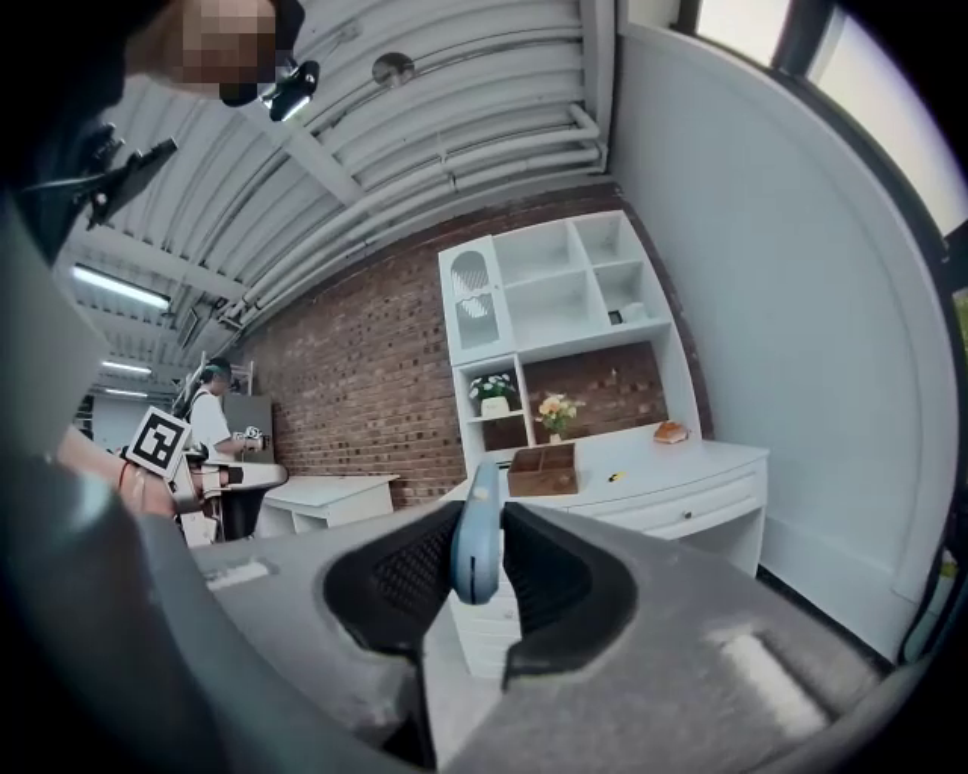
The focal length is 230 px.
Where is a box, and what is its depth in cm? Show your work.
Pixel: (543, 470)
Edges: (509, 474), (574, 468)
Span in pixels = sqrt((574 - 509)**2 + (474 - 468)**2) = 65 px
Actual span ~ 18.0 cm
Depth = focal length * actual span / span in pixels = 230 * 18.0 / 65 = 63.7 cm
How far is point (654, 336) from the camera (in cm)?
96.6
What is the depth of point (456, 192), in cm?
129.4
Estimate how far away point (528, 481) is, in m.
0.604
